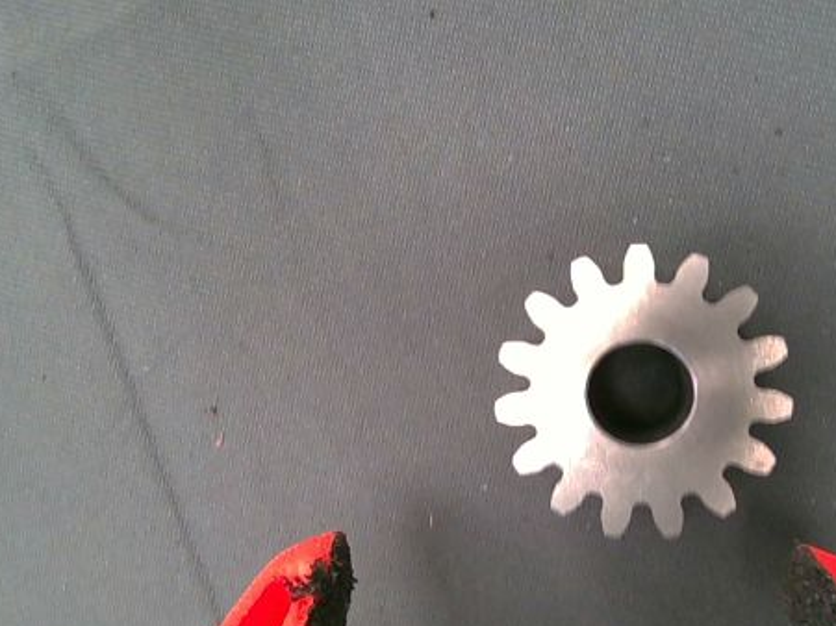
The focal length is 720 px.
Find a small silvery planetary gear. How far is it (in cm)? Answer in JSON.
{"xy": [636, 313], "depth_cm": 11.7}
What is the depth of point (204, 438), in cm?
13.5
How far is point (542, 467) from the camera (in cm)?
12.2
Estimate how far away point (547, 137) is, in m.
0.121
